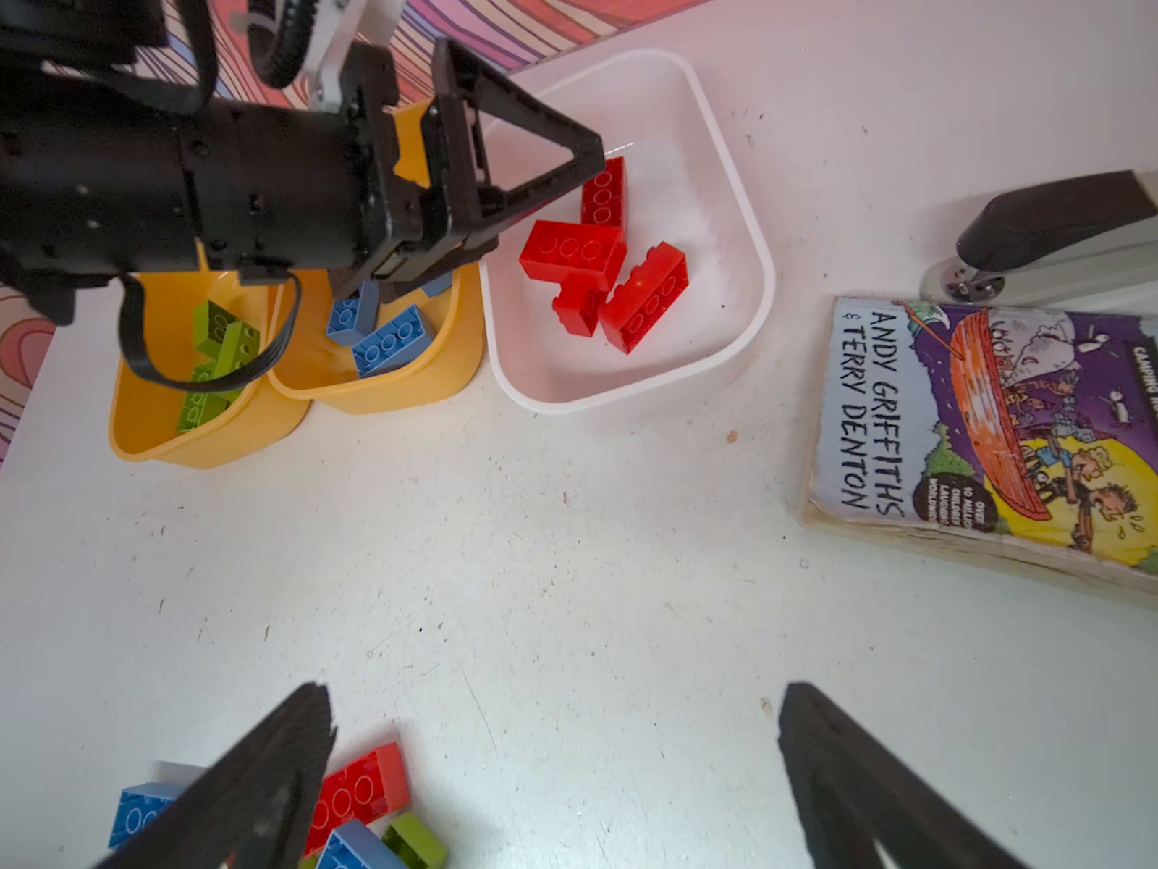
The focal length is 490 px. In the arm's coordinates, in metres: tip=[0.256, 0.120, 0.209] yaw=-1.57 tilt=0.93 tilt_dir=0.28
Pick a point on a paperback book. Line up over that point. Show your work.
Paperback book: pixel (1048, 451)
Spot straight below the gripper: (671, 673)
Offset right in the image ≈ 0.180 m
Offset up in the image ≈ 0.086 m
Image right, in the arm's axes = (cos(yaw), sin(yaw)) = (cos(-1.57), sin(-1.57)) = (0.001, -1.000)
Image up, in the arm's axes = (-sin(yaw), cos(yaw)) = (1.000, 0.001)
Move = offset right · image right + offset up · image up = 0.180 · (0.001, -1.000) + 0.086 · (1.000, 0.001) = (0.086, -0.180) m
New position = tip + move = (0.256, 0.120) + (0.086, -0.180) = (0.342, -0.060) m
Distance to move = √(0.086² + (-0.180)²) = 0.199 m
Lined up to begin with (within 0.02 m)? 0.199 ≥ 0.02, so no
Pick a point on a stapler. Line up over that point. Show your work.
Stapler: pixel (1085, 218)
Spot straight below the gripper: (671, 673)
Offset right in the image ≈ 0.210 m
Offset up in the image ≈ 0.177 m
Image right, in the arm's axes = (cos(yaw), sin(yaw)) = (cos(-1.57), sin(-1.57)) = (0.001, -1.000)
Image up, in the arm's axes = (-sin(yaw), cos(yaw)) = (1.000, 0.001)
Move = offset right · image right + offset up · image up = 0.210 · (0.001, -1.000) + 0.177 · (1.000, 0.001) = (0.177, -0.210) m
New position = tip + move = (0.256, 0.120) + (0.177, -0.210) = (0.433, -0.090) m
Distance to move = √(0.177² + (-0.210)²) = 0.275 m
Lined up to begin with (within 0.02 m)? 0.275 ≥ 0.02, so no
